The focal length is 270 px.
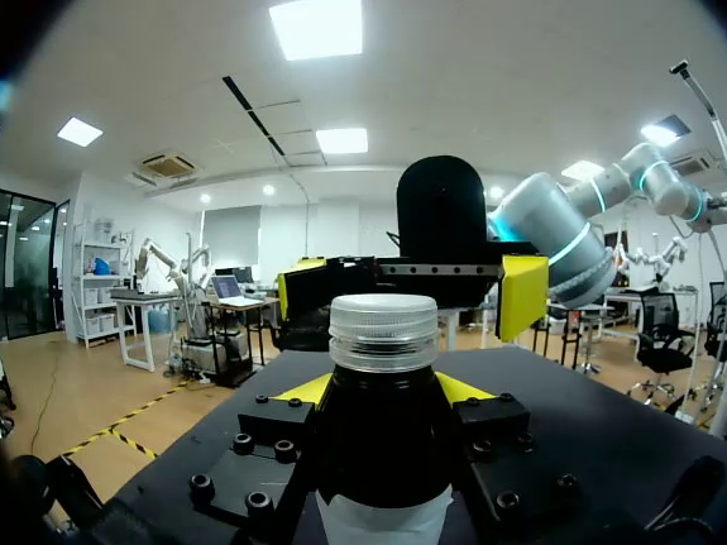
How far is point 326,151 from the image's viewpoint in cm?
316.5

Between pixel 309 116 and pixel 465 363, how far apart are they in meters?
2.71

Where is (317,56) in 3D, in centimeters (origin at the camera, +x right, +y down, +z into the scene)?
(-36.2, -160.3, 149.4)

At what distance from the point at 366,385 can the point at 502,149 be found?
11.925 ft

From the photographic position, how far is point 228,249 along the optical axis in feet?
16.29

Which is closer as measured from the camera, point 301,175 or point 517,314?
point 517,314

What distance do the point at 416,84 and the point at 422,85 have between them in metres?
0.06

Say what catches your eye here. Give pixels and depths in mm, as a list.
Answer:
- bottle (383, 467): 82 mm

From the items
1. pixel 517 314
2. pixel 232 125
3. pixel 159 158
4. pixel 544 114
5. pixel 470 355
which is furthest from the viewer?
pixel 159 158

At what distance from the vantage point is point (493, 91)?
1.75 m

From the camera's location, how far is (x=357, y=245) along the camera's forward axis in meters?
4.84

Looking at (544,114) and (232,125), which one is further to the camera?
(232,125)

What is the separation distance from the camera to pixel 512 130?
2350 mm

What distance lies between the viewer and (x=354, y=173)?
3810mm

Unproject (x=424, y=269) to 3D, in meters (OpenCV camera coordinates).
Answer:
(0.049, -0.002, 0.211)

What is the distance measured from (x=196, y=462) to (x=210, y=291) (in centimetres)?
273.6

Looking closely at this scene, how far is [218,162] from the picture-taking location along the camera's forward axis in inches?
131.12

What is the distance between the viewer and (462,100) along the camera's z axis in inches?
78.21
